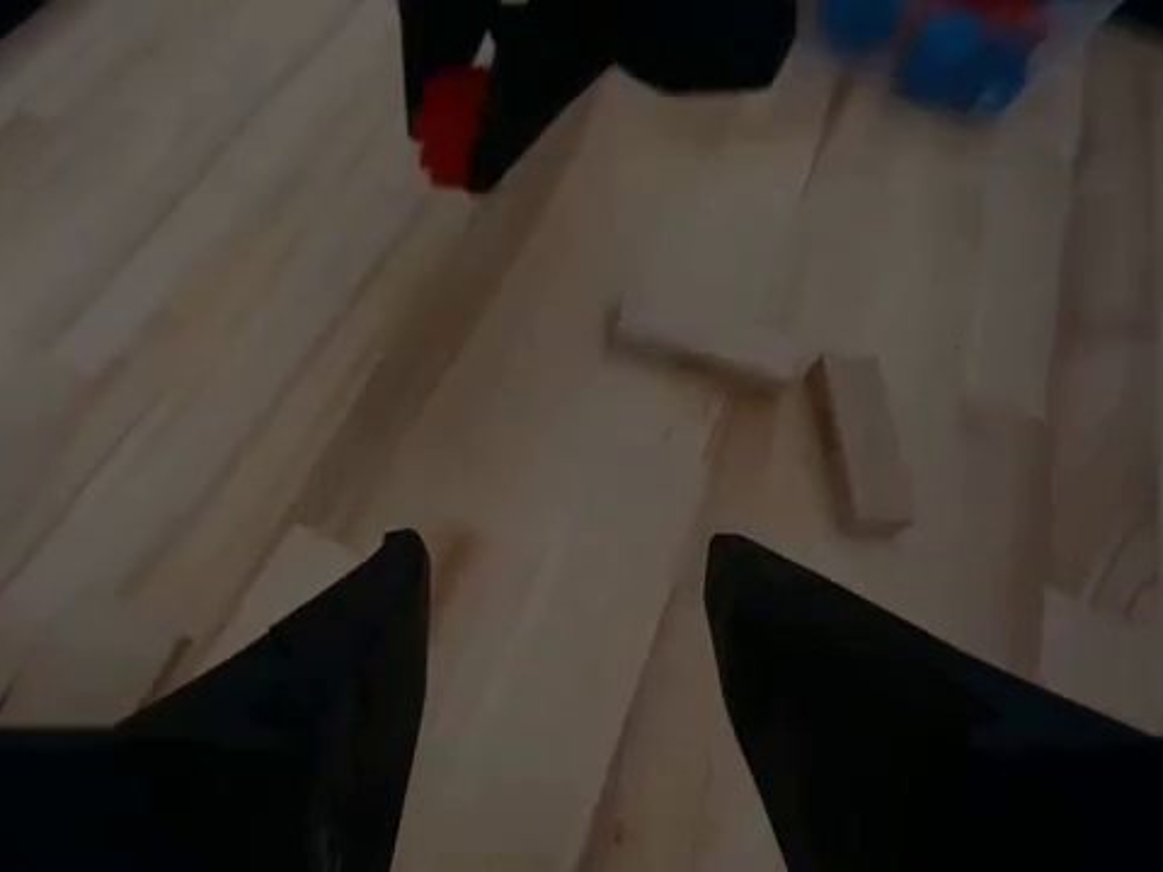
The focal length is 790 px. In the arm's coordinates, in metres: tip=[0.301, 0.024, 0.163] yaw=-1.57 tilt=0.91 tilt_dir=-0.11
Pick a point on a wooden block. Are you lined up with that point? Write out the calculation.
Wooden block: at (871, 480)
Where the gripper would land if lowered straight down: (467, 771)
Gap right in the picture ≈ 0.153 m
Gap up in the picture ≈ 0.107 m
Picture right, in the arm's axes = (cos(yaw), sin(yaw)) = (cos(-1.57), sin(-1.57)) = (0.001, -1.000)
Picture up, in the arm's axes = (-sin(yaw), cos(yaw)) = (1.000, 0.001)
Move = gap right * picture right + gap up * picture up = 0.153 * (0.001, -1.000) + 0.107 * (1.000, 0.001) = (0.107, -0.153) m
Goal = tip + move = (0.301, 0.024) + (0.107, -0.153) = (0.408, -0.129) m
Length of the move = sqrt(0.107^2 + (-0.153)^2) = 0.187 m
Lined up (within 0.02 m)? 0.187 >= 0.02, so no
